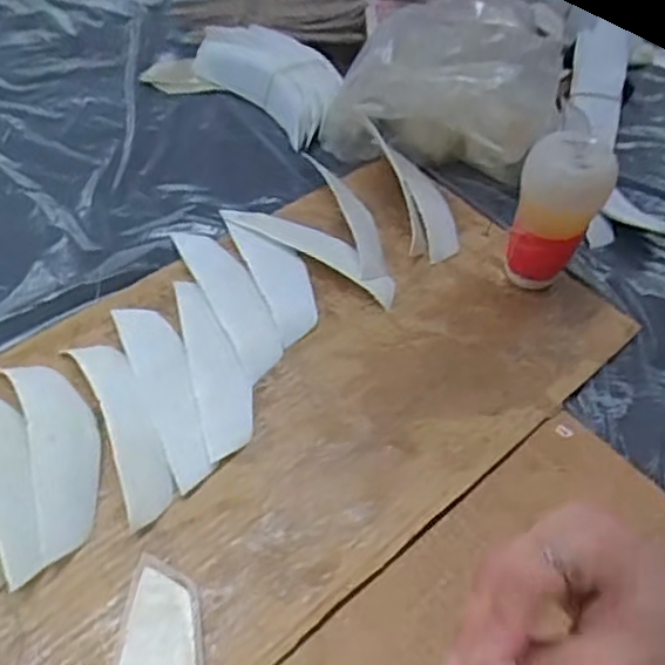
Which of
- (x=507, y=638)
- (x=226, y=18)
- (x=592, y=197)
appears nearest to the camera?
(x=507, y=638)

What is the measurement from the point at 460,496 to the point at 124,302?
28.7cm

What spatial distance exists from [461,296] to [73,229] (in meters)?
0.33

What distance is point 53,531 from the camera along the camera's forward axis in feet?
1.33

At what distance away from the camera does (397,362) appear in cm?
51.9

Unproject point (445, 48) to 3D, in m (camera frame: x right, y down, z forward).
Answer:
(0.094, -0.237, 0.582)

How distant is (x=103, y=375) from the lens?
1.529 ft

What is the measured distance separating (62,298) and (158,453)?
0.17 meters

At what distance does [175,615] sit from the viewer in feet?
1.27

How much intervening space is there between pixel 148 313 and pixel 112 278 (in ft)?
0.15

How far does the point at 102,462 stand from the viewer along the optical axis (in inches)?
17.55

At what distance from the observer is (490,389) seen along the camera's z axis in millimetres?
506

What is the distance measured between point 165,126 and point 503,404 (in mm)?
440

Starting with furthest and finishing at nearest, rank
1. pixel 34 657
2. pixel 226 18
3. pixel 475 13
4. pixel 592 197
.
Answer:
pixel 226 18 → pixel 475 13 → pixel 592 197 → pixel 34 657

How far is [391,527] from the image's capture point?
0.43 m

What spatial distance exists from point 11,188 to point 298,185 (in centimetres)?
25.4

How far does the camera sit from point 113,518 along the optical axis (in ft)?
1.40

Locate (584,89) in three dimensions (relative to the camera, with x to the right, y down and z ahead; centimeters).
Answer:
(25.5, -24.5, 70.3)

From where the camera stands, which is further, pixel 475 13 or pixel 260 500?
pixel 475 13

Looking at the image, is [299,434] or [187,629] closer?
[187,629]

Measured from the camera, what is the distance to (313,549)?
423 mm

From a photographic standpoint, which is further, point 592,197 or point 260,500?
point 592,197

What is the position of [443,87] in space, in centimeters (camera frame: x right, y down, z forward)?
(9.7, -21.4, 60.6)
